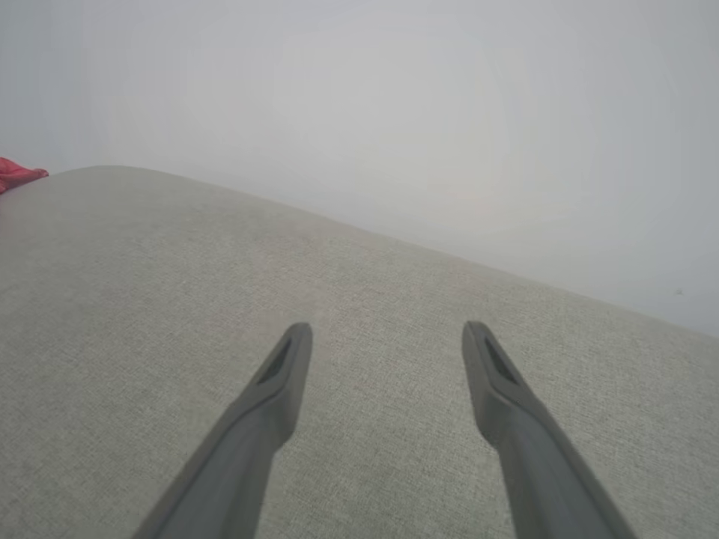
[INFO] estimated depth of the pale wall at x=424, y=111: 47 centimeters.
[INFO] farther object (the spot at pixel x=296, y=106 | the spot at pixel x=449, y=466): The spot at pixel x=296, y=106.
[INFO] nearest to cam (the spot at pixel x=196, y=243|the spot at pixel x=512, y=263): The spot at pixel x=196, y=243.
[INFO] the spot at pixel x=544, y=384 depth estimate: 25 centimeters.
[INFO] more remote of the spot at pixel x=248, y=276 and the spot at pixel x=190, y=138: The spot at pixel x=190, y=138.
[INFO] direct distance the pale wall at x=424, y=111–the spot at pixel x=190, y=138: 42 centimeters.
